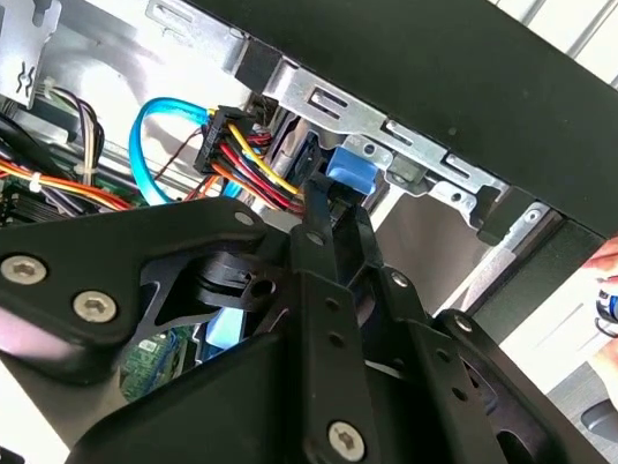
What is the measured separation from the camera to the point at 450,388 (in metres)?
0.09

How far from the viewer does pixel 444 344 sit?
9.9 cm

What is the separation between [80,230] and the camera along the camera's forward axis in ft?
0.27

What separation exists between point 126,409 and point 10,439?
2.3cm

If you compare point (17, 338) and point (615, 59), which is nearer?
point (17, 338)

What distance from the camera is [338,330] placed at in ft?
0.28

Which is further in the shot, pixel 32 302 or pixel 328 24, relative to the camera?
pixel 328 24

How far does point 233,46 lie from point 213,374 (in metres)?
0.09

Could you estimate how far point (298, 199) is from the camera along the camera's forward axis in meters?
0.15

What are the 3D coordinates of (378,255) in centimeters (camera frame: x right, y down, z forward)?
(2.0, 0.7, 13.3)

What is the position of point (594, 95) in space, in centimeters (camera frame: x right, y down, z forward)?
(7.8, -3.8, 12.8)

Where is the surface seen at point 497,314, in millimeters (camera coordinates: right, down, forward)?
(69, 30, 167)

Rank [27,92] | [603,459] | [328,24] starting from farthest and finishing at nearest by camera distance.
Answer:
[27,92] → [328,24] → [603,459]

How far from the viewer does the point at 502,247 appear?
16.0 centimetres

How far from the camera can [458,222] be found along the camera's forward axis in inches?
8.24

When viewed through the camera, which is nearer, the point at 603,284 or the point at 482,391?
the point at 482,391

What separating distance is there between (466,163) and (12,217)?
1.001 ft

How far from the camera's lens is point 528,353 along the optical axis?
1.381 ft

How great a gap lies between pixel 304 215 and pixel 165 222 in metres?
0.05

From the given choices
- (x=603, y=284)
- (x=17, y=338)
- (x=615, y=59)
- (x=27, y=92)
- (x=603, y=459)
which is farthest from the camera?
(x=603, y=284)

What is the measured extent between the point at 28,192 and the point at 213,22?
0.831ft

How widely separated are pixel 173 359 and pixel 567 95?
1.036 ft

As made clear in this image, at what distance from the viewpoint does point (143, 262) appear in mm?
84
